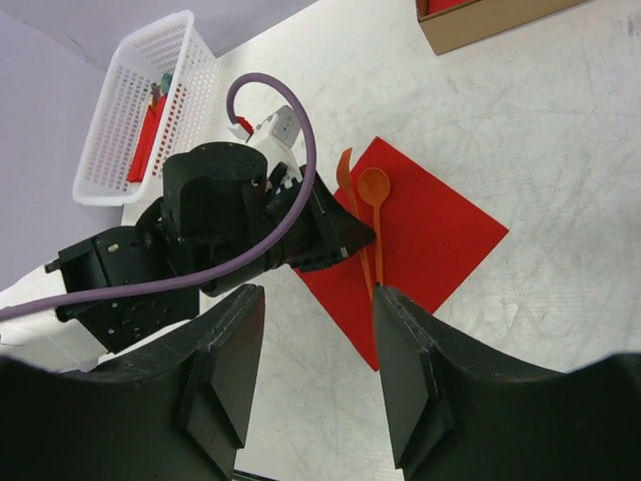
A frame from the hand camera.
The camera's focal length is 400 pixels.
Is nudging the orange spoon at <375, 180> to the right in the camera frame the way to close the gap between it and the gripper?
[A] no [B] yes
[A] no
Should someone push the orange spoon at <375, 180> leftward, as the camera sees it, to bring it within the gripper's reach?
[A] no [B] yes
[B] yes
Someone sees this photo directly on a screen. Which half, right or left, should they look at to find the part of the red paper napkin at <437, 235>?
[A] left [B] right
[B] right
